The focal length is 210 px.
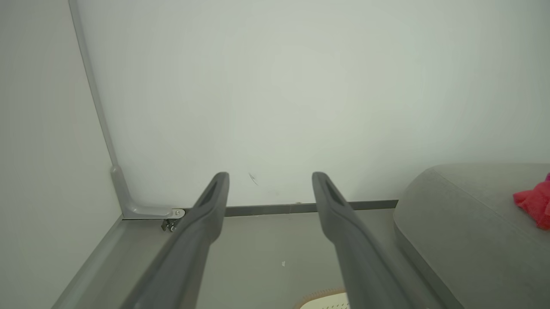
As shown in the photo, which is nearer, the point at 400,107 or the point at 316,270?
the point at 316,270

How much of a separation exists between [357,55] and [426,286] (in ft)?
2.256

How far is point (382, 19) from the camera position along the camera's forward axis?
566 mm

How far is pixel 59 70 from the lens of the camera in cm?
42.8

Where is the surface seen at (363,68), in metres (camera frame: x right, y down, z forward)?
(0.261, -0.236, 0.620)

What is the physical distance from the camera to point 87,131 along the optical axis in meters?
0.515

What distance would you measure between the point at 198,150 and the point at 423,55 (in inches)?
29.72

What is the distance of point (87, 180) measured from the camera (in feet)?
1.693

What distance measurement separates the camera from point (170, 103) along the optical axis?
1.953ft

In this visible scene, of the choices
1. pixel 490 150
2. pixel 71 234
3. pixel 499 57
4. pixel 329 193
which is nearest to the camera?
pixel 329 193

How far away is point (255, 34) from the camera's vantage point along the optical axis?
54.8 centimetres

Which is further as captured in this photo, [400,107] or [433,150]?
[433,150]

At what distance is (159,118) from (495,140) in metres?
1.243

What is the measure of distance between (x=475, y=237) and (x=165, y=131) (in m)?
0.825

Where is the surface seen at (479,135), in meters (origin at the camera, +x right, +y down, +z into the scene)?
(0.794, -0.045, 0.784)

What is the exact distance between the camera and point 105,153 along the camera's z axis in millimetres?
583

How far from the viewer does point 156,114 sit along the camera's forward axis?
23.73 inches

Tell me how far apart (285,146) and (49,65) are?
605 mm

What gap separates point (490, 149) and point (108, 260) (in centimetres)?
143.8

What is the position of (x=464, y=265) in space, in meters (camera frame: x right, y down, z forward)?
(0.421, 0.264, 0.444)

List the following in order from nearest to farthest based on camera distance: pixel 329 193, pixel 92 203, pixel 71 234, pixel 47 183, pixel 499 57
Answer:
pixel 329 193 < pixel 47 183 < pixel 71 234 < pixel 92 203 < pixel 499 57

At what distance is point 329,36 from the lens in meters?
0.572

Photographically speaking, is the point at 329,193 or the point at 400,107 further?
the point at 400,107
